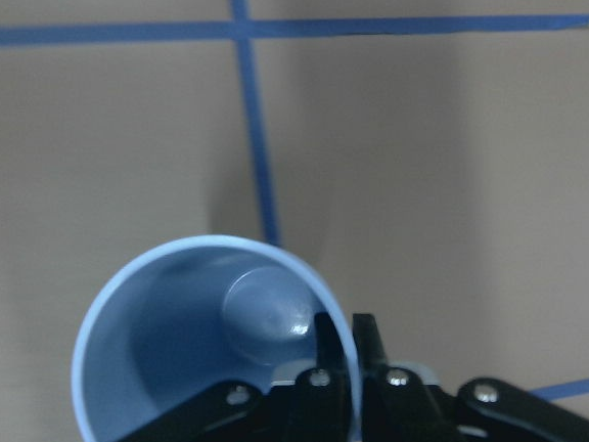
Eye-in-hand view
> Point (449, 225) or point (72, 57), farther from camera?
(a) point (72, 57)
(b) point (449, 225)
(b) point (449, 225)
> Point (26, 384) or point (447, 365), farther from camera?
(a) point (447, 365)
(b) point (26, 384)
(a) point (447, 365)
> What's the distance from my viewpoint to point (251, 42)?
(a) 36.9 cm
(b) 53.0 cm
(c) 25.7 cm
(c) 25.7 cm
